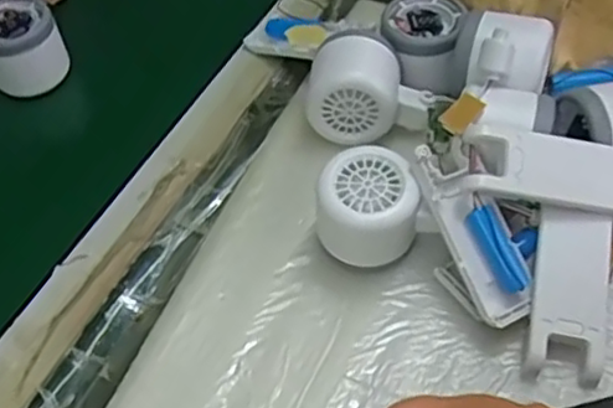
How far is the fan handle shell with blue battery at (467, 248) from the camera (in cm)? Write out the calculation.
Edges: (423, 144), (513, 323)
Actual size ≈ 11.0 cm
Size in pixels = √((513 − 423)² + (323 − 144)²) = 200 px
Focal length ≈ 740 px
Distance = focal length × actual size ÷ size in pixels = 740 × 11.0 ÷ 200 = 40.7 cm
